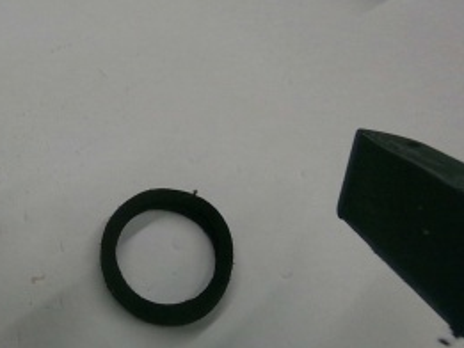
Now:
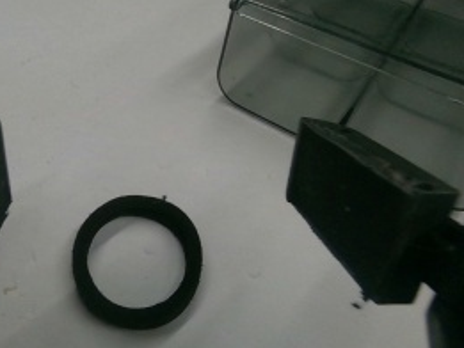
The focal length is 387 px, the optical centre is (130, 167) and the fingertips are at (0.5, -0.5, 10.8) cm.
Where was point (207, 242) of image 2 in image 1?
[239, 239]
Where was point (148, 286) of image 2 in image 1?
[176, 282]
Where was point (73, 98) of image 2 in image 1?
[102, 88]
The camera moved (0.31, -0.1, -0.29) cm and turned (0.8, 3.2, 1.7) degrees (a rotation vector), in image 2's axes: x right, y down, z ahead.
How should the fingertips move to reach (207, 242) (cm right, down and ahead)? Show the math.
Match in image 1: (239, 239)
Lens distortion: small
Without the rotation = (239, 239) rotated by (-0.8, -3.2, -1.7) degrees = (218, 241)
Parallax in x = 218 − 207 = 11 px
Pixels from centre = 218 − 130 = 88 px
Depth = (focal length × move right − pixels from centre × move ahead) ÷ parallax = (387 × 0.31 − 88 × (-0.29)) ÷ 11 = (119.97 − (-25.52)) ÷ 11 = 145.49 ÷ 11 = 13.2 cm
Right of the camera = (x − centre x) × depth ÷ focal length = (207 − 130) × 13.2 ÷ 387 = 2.6 cm
Down from the camera = (y − centre y) × depth ÷ focal length = (242 − 167) × 13.2 ÷ 387 = 2.6 cm
Offset = (right, down, depth) − fingertips = (2.6, 2.6, 13.2) − (0.5, -0.5, 10.8) = (2.1, 3.1, 2.4) cm
Between the fingers? no
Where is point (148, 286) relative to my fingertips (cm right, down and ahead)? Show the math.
Match in image 1: (176, 282)
Lens distortion: small
Without the rotation = (176, 282) rotated by (-0.8, -3.2, -1.7) degrees = (158, 286)
Parallax in x = 158 − 148 = 10 px
Pixels from centre = 158 − 130 = 28 px
Depth = (focal length × move right − pixels from centre × move ahead) ÷ parallax = (387 × 0.31 − 28 × (-0.29)) ÷ 10 = (119.97 − (-8.12)) ÷ 10 = 128.09 ÷ 10 = 12.8 cm
Right of the camera = (x − centre x) × depth ÷ focal length = (148 − 130) × 12.8 ÷ 387 = 0.6 cm
Down from the camera = (y − centre y) × depth ÷ focal length = (286 − 167) × 12.8 ÷ 387 = 3.9 cm
Offset = (right, down, depth) − fingertips = (0.6, 3.9, 12.8) − (0.5, -0.5, 10.8) = (0.1, 4.4, 2.0) cm
Between the fingers? no
